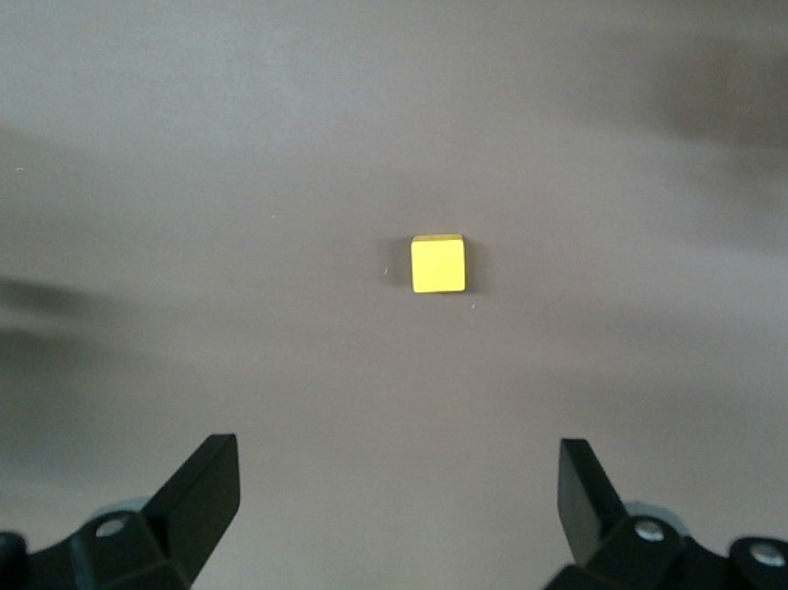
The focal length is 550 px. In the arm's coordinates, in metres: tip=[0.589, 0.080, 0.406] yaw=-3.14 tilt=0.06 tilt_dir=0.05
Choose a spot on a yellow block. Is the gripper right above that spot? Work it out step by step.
Yellow block: pixel (438, 254)
Where the gripper would land: (447, 270)
Offset right in the image: about -0.009 m
Offset up in the image: about 0.015 m
Image right, in the arm's axes = (cos(yaw), sin(yaw)) = (cos(-3.14), sin(-3.14)) = (-1.000, -0.002)
Image up, in the arm's axes = (-sin(yaw), cos(yaw)) = (0.002, -1.000)
Move = offset right * image right + offset up * image up = -0.009 * (-1.000, -0.002) + 0.015 * (0.002, -1.000) = (0.009, -0.015) m
Target = tip + move = (0.589, 0.080) + (0.009, -0.015) = (0.598, 0.065) m
Distance to move = sqrt(0.009^2 + (-0.015)^2) = 0.017 m
Lined up (within 0.02 m)? 0.017 < 0.02, so yes
